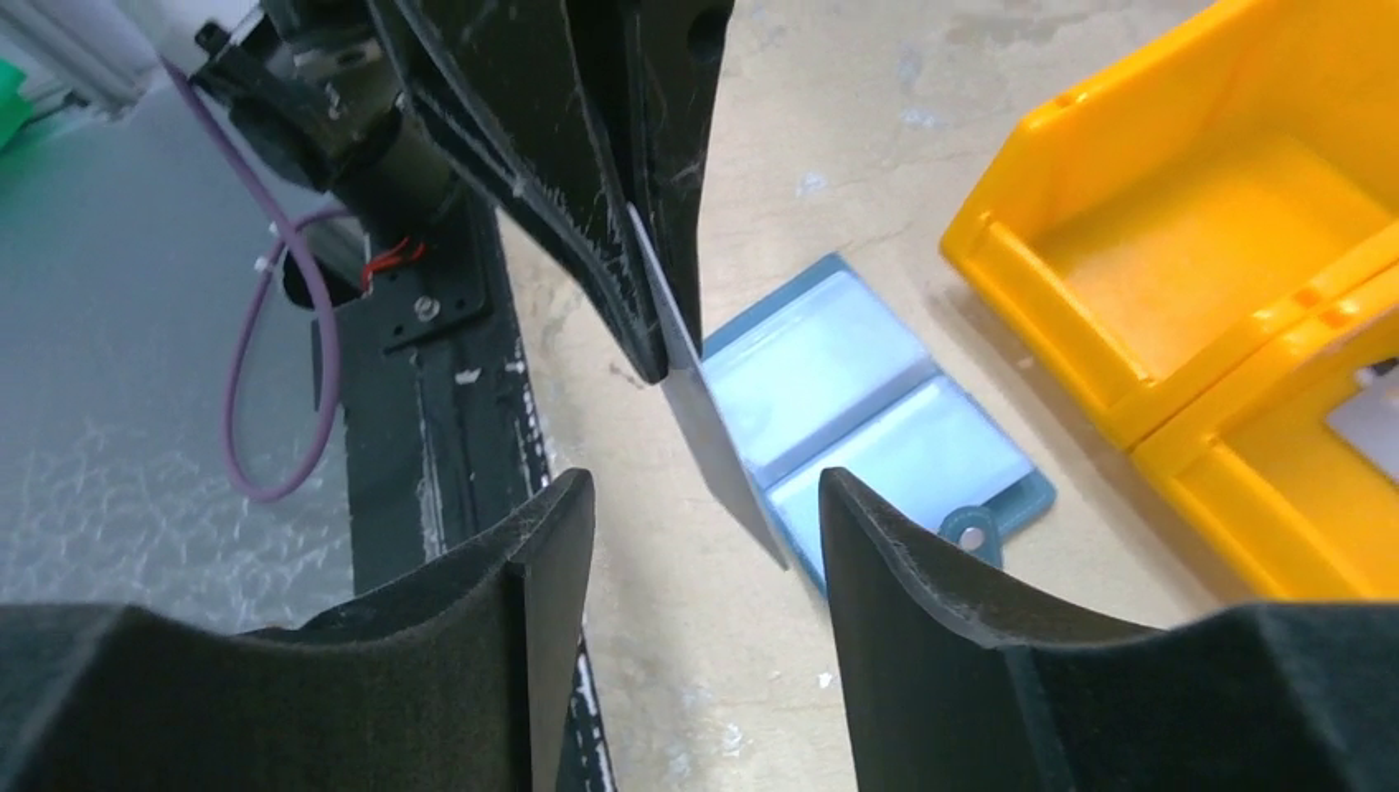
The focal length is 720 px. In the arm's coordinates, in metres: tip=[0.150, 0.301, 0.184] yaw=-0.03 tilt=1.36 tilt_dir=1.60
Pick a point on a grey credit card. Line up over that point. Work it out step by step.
Grey credit card: at (1361, 419)
Where the gripper would land: (813, 619)
Error right in the picture ≈ 0.216 m
Error up in the picture ≈ 0.064 m
Picture right, in the arm's axes = (cos(yaw), sin(yaw)) = (cos(-0.03), sin(-0.03)) = (1.000, -0.030)
Picture up, in the arm's axes = (-sin(yaw), cos(yaw)) = (0.030, 1.000)
Move = error right × picture right + error up × picture up = 0.216 × (1.000, -0.030) + 0.064 × (0.030, 1.000) = (0.218, 0.058) m
New position = tip + move = (0.150, 0.301) + (0.218, 0.058) = (0.368, 0.359) m
Distance to move = √(0.218² + 0.058²) = 0.226 m
Already lined up (within 0.02 m)? 0.226 ≥ 0.02, so no
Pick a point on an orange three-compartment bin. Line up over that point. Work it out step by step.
Orange three-compartment bin: at (1178, 221)
Where the gripper would land: (813, 619)
Error right in the picture ≈ 0.179 m
Error up in the picture ≈ 0.167 m
Picture right, in the arm's axes = (cos(yaw), sin(yaw)) = (cos(-0.03), sin(-0.03)) = (1.000, -0.030)
Picture up, in the arm's axes = (-sin(yaw), cos(yaw)) = (0.030, 1.000)
Move = error right × picture right + error up × picture up = 0.179 × (1.000, -0.030) + 0.167 × (0.030, 1.000) = (0.184, 0.162) m
New position = tip + move = (0.150, 0.301) + (0.184, 0.162) = (0.334, 0.463) m
Distance to move = √(0.184² + 0.162²) = 0.245 m
Already lined up (within 0.02 m)? 0.245 ≥ 0.02, so no
